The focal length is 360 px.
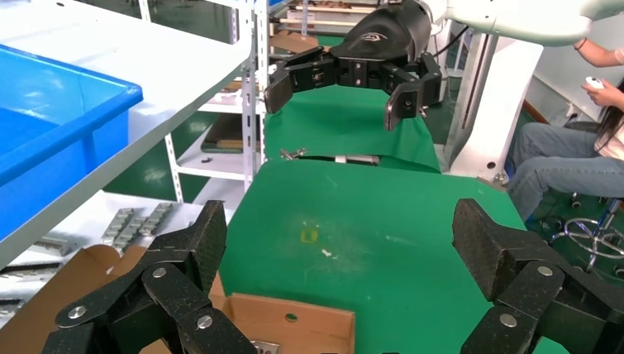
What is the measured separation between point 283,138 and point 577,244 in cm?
169.9

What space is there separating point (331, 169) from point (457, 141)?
1295 mm

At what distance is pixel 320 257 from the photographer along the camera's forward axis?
64.0cm

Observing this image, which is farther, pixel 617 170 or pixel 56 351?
pixel 617 170

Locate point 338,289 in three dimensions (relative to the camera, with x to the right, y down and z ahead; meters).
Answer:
(0.043, 0.183, 0.582)

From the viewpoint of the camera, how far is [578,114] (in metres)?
2.806

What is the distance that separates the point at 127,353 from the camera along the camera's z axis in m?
0.100

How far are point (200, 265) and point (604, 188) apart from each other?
182.7 centimetres

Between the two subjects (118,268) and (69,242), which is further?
(69,242)

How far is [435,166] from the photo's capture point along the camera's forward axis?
4.372 feet

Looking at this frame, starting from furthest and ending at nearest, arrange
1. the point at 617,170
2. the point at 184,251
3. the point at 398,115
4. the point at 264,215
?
the point at 617,170 > the point at 264,215 > the point at 398,115 > the point at 184,251

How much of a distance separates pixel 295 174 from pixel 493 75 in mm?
1303

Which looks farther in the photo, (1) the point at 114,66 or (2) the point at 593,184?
(2) the point at 593,184

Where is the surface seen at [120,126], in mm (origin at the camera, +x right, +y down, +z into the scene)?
(-193, -51, 364)

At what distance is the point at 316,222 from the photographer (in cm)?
72.2

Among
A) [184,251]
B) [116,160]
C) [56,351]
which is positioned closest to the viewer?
[56,351]

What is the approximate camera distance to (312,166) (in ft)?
2.969

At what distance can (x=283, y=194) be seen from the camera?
2.619 feet

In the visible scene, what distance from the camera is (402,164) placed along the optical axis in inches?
57.13

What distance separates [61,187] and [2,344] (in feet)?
0.766

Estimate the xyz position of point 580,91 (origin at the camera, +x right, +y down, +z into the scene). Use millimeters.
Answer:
(2137, -680, 2839)

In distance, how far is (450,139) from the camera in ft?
6.842

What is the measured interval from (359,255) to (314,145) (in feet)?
2.900
